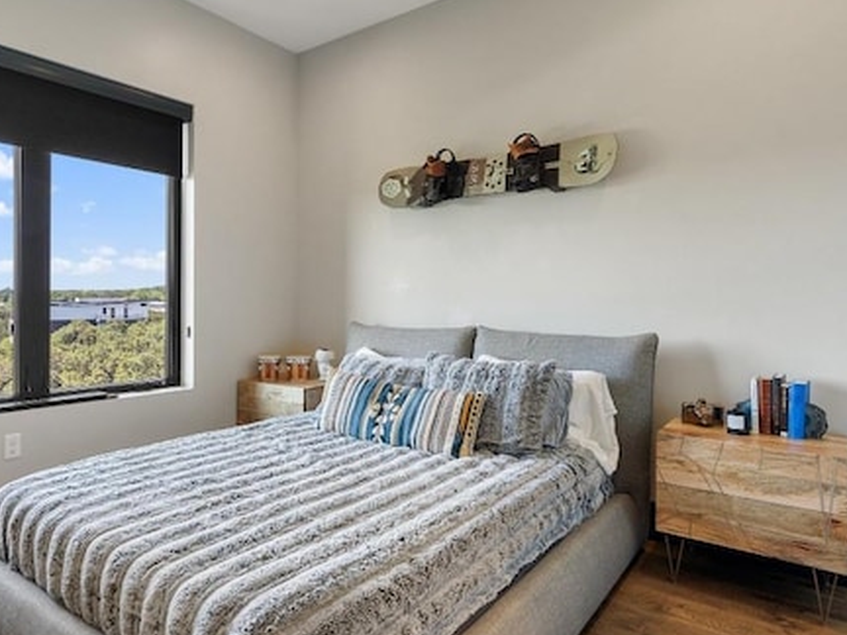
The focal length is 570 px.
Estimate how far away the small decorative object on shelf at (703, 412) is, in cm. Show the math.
Edges: (681, 410), (725, 415)
True size ≈ 18.9 cm
Apparent size = sqrt((725 - 681)^2 + (415 - 410)^2) = 44 px
Distance from the camera = focal length * true size / apparent size = 570 * 18.9 / 44 = 244.8 cm
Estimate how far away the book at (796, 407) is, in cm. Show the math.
Edges: (798, 380), (795, 440)
True size ≈ 23.0 cm
Apparent size = sqrt((798 - 795)^2 + (440 - 380)^2) = 60 px
Distance from the camera = focal length * true size / apparent size = 570 * 23.0 / 60 = 218.5 cm
